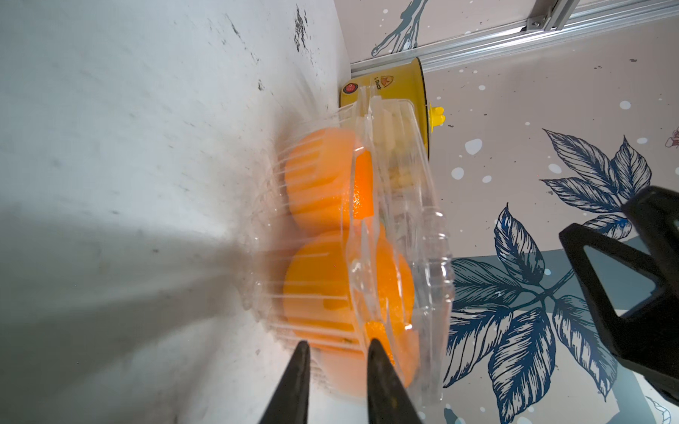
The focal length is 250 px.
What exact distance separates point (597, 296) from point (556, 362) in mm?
312

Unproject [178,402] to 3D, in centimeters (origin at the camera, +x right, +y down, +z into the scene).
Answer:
(-5.2, 5.7, 8.3)

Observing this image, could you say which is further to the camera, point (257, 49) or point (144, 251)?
point (257, 49)

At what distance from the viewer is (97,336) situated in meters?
0.063

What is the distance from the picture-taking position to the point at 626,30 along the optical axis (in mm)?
493

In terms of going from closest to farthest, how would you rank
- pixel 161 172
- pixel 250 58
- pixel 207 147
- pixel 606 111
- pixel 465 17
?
pixel 161 172, pixel 207 147, pixel 250 58, pixel 606 111, pixel 465 17

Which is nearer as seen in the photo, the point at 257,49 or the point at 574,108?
the point at 257,49

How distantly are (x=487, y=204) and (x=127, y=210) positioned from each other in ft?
1.712

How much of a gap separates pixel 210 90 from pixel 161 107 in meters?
0.029

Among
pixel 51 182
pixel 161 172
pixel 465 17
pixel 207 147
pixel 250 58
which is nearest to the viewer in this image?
pixel 51 182

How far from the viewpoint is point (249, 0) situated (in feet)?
0.482

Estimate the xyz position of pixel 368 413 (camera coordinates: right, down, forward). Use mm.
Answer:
(9, 61, 84)

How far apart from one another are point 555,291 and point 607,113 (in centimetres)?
31.5

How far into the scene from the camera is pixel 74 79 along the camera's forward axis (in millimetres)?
60

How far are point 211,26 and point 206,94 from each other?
0.032m

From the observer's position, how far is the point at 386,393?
0.070 meters

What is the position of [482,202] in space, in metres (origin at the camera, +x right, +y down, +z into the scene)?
(0.265, -0.017, 0.477)

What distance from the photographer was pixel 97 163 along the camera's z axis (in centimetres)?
6.3

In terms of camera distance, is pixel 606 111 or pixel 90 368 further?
pixel 606 111

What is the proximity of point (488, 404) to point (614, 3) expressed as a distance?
2.371 ft

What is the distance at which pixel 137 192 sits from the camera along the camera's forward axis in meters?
0.073

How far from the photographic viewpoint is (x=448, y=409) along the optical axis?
43.1 centimetres

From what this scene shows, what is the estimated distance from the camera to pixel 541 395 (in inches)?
15.62
